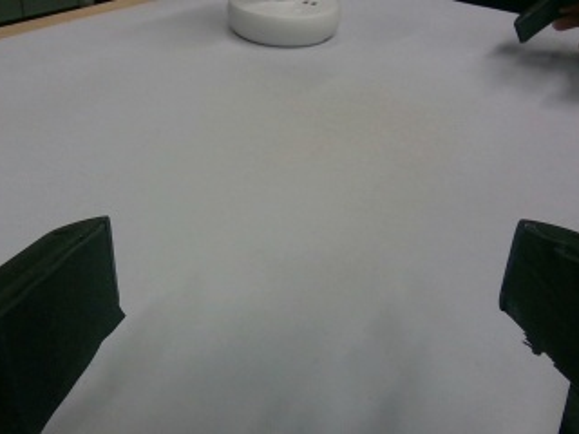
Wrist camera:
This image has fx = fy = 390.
| the point at (388, 263) camera range | 195 mm |
| closer: the point at (503, 129) or the point at (154, 337) | the point at (154, 337) |
| more distant of the point at (129, 201) / the point at (299, 357) | the point at (129, 201) |
| distance from the point at (154, 337) to the point at (129, 201) | 88 mm |
